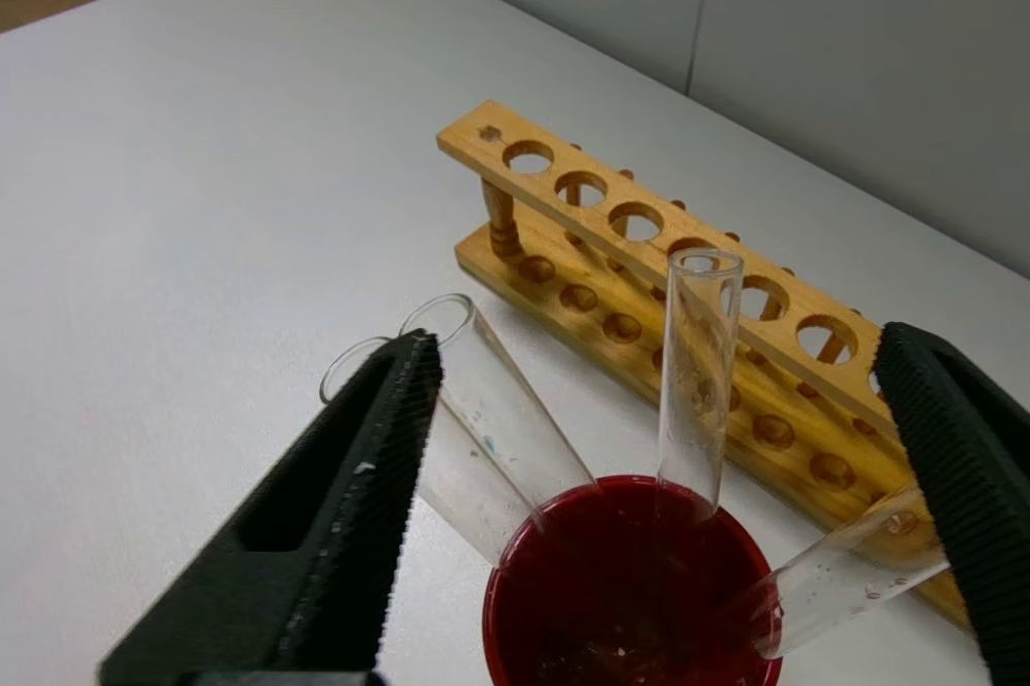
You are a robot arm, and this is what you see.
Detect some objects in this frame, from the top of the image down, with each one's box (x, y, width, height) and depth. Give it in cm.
1. clear glass test tube: [657, 248, 87, 269], 15.2 cm
2. clear glass test tube: [715, 485, 234, 173], 14.5 cm

